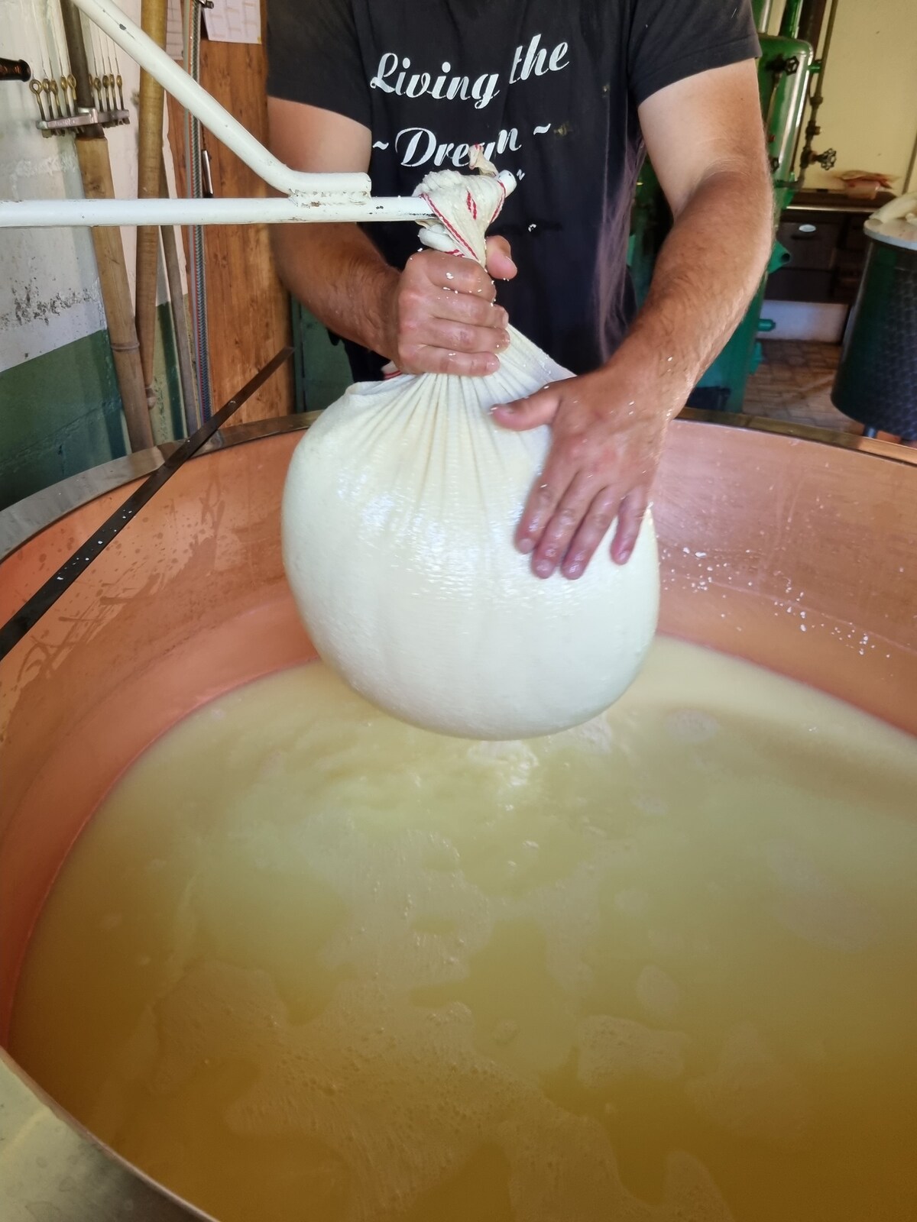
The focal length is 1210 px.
[INFO] the white cheesecloth bag span across: 0.324m
[INFO] the white cheesecloth bag longest dimension: 0.500m
[INFO] the white cheesecloth bag distance from viewpoint: 1.051m
